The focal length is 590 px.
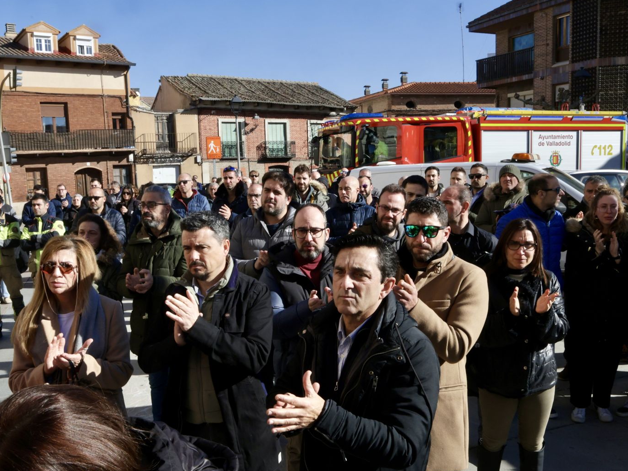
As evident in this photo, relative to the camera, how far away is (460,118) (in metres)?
14.5

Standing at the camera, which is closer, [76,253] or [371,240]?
[371,240]

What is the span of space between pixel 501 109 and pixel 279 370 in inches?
506

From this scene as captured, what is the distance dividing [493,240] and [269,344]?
212 centimetres

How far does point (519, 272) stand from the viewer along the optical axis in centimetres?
346

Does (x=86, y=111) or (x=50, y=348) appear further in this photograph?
(x=86, y=111)

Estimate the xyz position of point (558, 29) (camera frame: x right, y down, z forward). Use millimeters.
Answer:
(10786, -9086, 26414)

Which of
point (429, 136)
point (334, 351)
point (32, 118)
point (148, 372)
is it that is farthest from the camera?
point (32, 118)

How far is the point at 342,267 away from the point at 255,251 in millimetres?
2875

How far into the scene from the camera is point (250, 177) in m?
10.3

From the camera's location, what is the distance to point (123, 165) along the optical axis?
34709 mm

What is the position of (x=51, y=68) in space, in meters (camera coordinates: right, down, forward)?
(-14.22, -9.03, 32.73)

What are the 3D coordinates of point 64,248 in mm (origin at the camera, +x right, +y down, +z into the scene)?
(-1349, 71, 3231)

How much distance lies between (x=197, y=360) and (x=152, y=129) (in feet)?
114

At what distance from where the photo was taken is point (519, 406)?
10.9 ft

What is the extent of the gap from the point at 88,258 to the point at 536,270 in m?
2.55

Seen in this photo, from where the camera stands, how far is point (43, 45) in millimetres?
33218

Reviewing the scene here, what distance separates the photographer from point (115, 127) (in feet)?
114

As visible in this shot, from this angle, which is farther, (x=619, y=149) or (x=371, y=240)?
(x=619, y=149)

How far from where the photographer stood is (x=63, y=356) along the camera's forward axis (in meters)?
2.57

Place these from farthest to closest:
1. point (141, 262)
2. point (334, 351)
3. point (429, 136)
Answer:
point (429, 136), point (141, 262), point (334, 351)

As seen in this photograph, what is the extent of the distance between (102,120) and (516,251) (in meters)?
34.0

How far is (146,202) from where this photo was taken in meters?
4.69
